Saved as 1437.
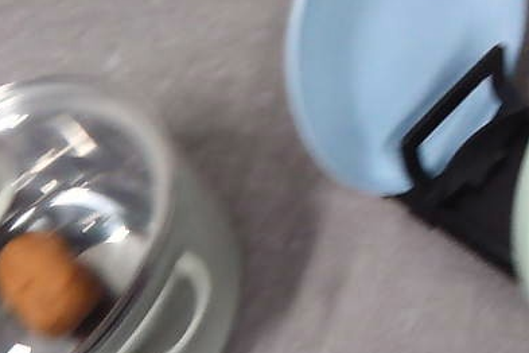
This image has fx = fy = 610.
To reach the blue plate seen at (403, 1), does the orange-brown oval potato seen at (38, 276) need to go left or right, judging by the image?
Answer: right
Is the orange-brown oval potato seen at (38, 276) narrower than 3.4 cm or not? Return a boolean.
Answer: false
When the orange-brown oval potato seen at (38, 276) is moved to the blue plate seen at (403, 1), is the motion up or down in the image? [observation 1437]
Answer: up
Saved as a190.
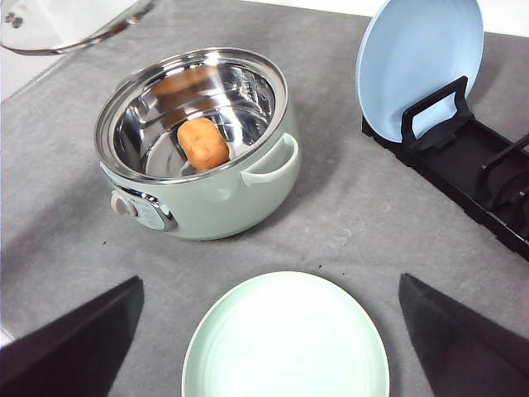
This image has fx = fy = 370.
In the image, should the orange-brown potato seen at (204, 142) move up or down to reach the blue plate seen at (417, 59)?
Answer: up
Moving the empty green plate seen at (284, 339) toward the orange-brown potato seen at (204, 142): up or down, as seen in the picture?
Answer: up
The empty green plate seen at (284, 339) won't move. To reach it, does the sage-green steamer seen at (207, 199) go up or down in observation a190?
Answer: down
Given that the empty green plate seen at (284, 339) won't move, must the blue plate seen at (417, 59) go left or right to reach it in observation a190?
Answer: left
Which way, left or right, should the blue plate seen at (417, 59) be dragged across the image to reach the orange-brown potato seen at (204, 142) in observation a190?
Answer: left
